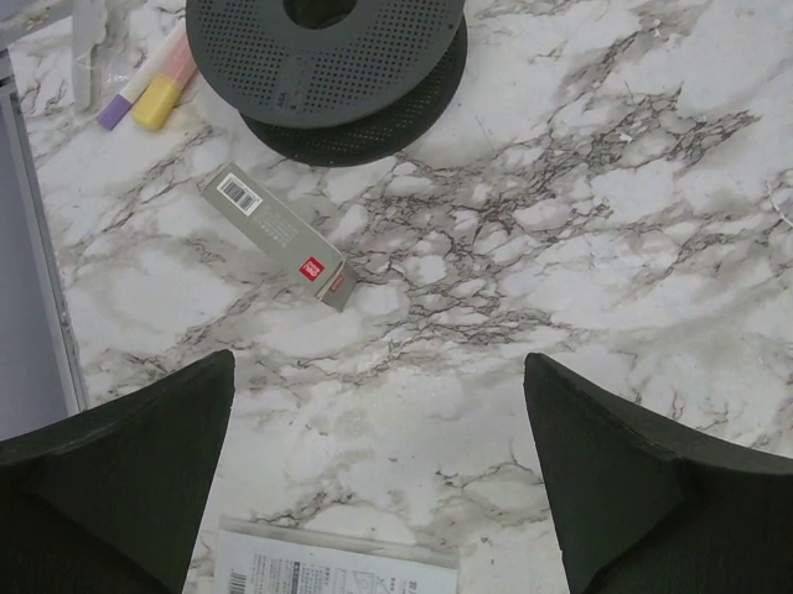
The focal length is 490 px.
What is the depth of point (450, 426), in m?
0.34
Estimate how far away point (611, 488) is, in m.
0.09
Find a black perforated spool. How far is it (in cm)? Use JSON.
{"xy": [340, 87], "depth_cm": 31.9}
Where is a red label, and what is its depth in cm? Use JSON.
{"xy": [312, 269], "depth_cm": 31.6}
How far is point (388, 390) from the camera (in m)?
0.35
